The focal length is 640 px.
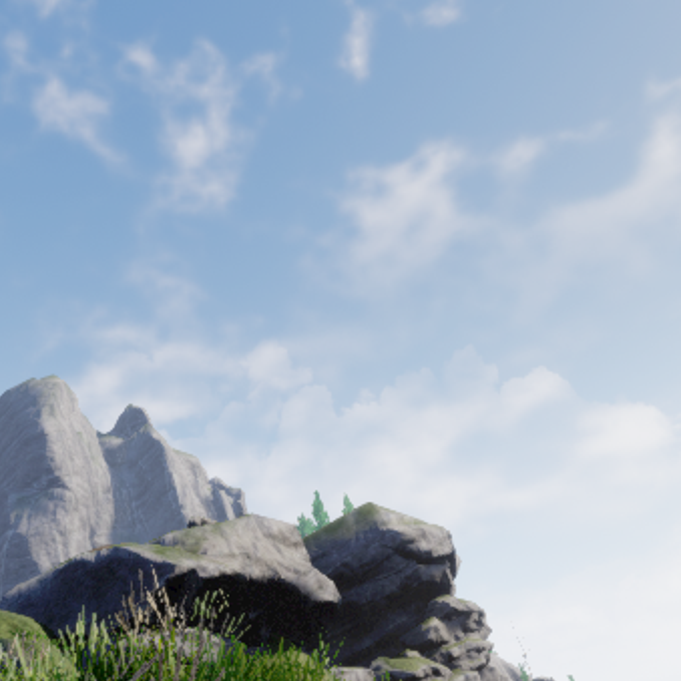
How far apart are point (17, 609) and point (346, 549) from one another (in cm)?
3068

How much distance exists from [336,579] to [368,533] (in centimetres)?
542

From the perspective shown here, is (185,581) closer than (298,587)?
Yes

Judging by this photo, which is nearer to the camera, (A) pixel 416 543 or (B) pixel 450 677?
(B) pixel 450 677

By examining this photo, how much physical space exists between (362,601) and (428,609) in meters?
7.09

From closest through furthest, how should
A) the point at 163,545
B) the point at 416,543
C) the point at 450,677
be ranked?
1. the point at 163,545
2. the point at 450,677
3. the point at 416,543

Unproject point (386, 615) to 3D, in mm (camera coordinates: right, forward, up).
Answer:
(3917, 67652, -27048)

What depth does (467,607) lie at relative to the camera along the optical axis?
72.1 meters

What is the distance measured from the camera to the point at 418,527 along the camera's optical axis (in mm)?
71372

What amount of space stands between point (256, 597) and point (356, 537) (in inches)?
595

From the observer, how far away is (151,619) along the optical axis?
1900 inches

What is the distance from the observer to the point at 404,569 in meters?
67.9

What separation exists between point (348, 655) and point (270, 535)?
48.7ft

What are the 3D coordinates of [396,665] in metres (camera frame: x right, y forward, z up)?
(4.26, 59.88, -27.92)

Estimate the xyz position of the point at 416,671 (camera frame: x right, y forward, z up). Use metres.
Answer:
(5.89, 59.46, -28.11)

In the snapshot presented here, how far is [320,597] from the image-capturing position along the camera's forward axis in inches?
2338

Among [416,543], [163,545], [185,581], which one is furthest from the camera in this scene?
[416,543]

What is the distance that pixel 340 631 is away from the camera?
6643cm

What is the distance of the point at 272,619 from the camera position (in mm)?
58348

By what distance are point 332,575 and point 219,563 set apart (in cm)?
1668

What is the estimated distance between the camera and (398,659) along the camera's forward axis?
61.0 meters

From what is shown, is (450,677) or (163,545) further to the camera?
(450,677)

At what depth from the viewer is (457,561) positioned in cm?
7998
